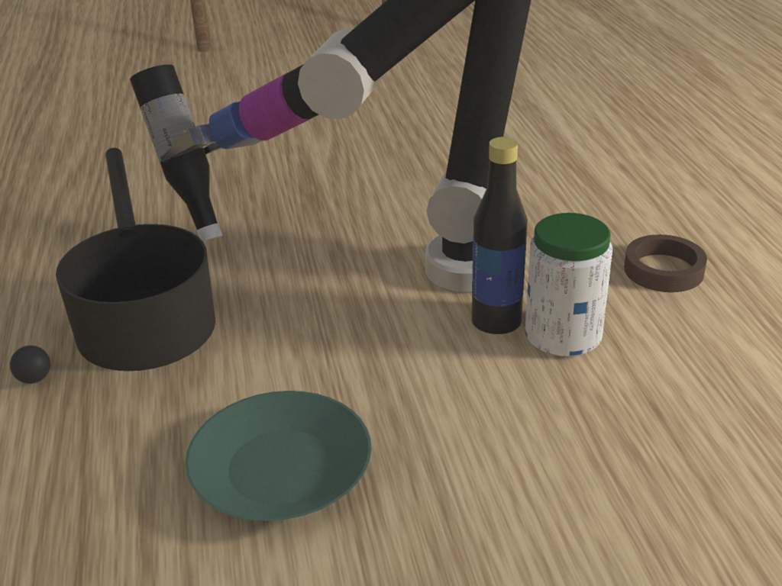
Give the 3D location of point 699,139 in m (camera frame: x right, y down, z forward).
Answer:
(0.491, -0.245, 1.545)

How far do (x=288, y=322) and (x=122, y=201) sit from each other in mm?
264

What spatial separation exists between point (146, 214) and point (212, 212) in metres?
0.168

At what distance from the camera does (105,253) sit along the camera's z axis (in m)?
1.180

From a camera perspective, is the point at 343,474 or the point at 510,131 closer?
the point at 343,474

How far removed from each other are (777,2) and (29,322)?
1689mm

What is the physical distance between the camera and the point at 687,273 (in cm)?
118.5

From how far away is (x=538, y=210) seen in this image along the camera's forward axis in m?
1.370

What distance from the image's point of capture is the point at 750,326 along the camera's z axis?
44.56 inches

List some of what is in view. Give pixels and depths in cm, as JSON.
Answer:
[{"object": "ball", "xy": [30, 364], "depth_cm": 105.8}]

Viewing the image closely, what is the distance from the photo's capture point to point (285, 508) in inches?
35.66

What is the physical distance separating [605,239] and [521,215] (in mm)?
95

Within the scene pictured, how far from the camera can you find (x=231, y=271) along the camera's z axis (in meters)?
1.264

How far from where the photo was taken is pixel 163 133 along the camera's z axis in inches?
49.15

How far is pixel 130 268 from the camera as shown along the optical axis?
120.6cm

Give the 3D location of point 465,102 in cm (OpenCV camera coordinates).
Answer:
(8.4, -21.4, 108.9)

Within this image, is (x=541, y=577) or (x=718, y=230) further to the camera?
(x=718, y=230)

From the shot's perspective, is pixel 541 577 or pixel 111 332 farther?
pixel 111 332
